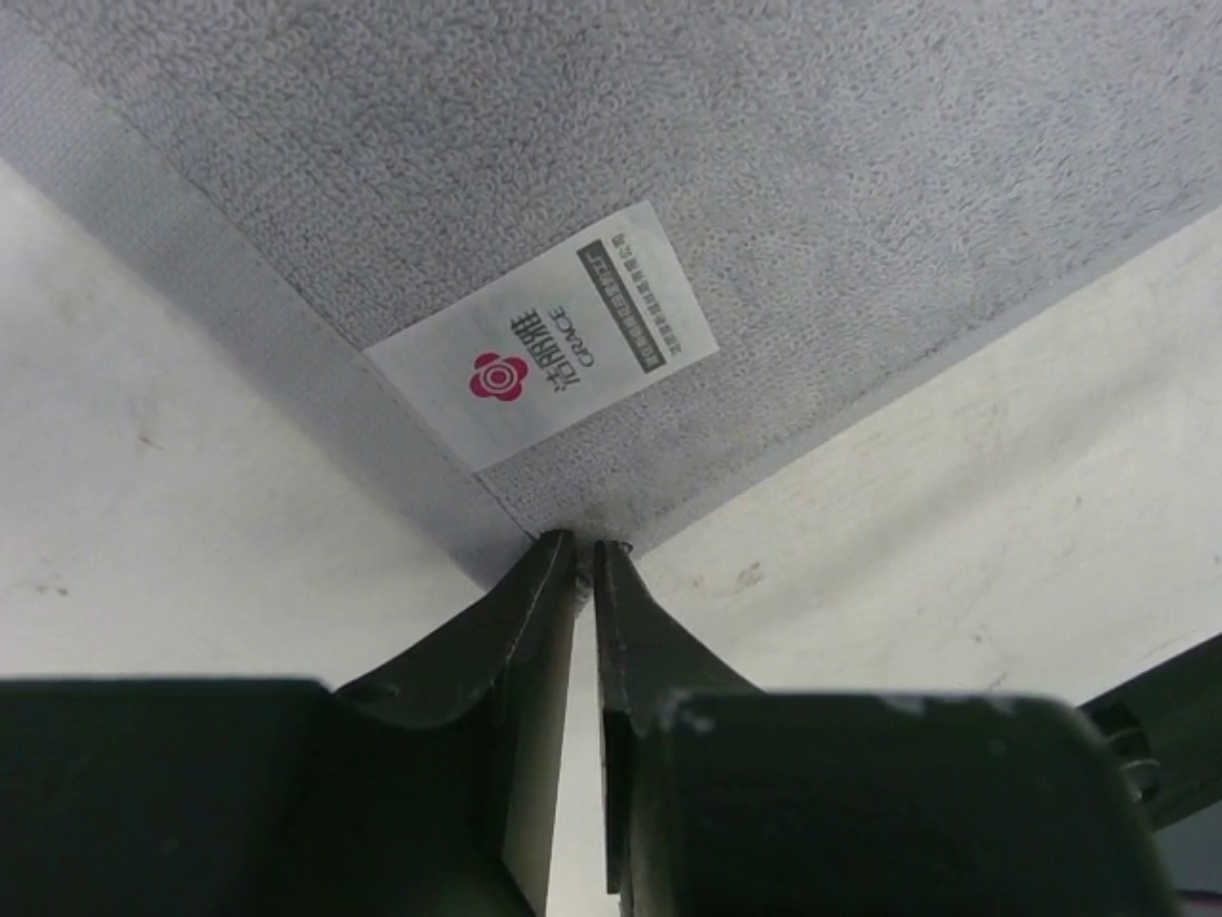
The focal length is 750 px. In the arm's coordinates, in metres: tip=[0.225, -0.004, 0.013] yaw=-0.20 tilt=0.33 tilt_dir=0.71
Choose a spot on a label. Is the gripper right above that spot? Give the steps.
Label: pixel (592, 323)
Spot straight below the gripper: (579, 543)
Offset right in the picture ≈ 0.004 m
Offset up in the picture ≈ 0.048 m
Picture right, in the arm's axes = (cos(yaw), sin(yaw)) = (cos(-0.20), sin(-0.20)) = (0.980, -0.199)
Picture up, in the arm's axes = (-sin(yaw), cos(yaw)) = (0.199, 0.980)
Move = offset right × picture right + offset up × picture up = 0.004 × (0.980, -0.199) + 0.048 × (0.199, 0.980) = (0.013, 0.046) m
Goal = tip + move = (0.225, -0.004) + (0.013, 0.046) = (0.238, 0.042) m
Length of the move = √(0.013² + 0.046²) = 0.048 m
Lined up (within 0.02 m)? 0.048 ≥ 0.02, so no
